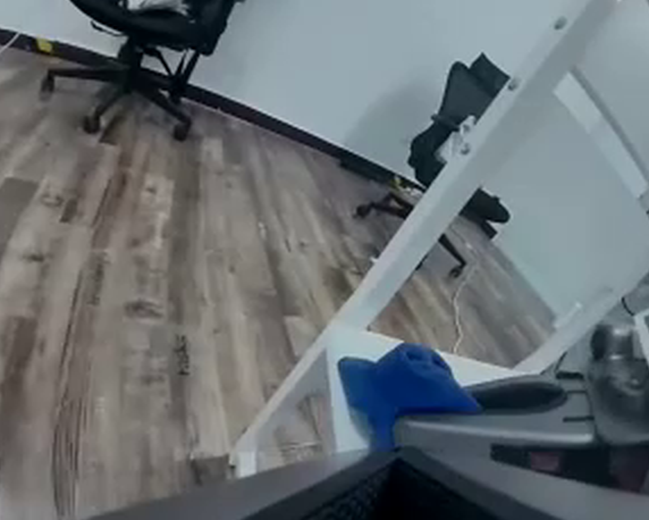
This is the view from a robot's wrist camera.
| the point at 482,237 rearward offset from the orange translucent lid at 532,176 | not in frame |
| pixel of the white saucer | no white saucer visible |
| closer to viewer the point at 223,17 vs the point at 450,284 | the point at 223,17 |
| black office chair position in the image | 169,5 |
